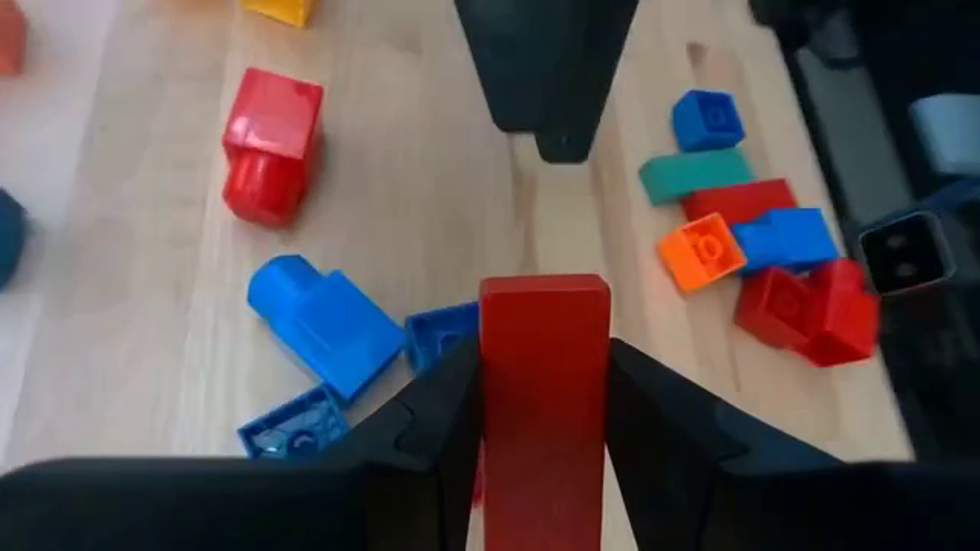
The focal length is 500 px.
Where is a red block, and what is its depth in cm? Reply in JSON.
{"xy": [273, 121], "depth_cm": 19.7}
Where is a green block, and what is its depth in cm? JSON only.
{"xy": [676, 175], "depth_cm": 27.9}
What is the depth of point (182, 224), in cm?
20.2
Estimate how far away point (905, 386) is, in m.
0.299
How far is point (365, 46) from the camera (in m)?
0.261
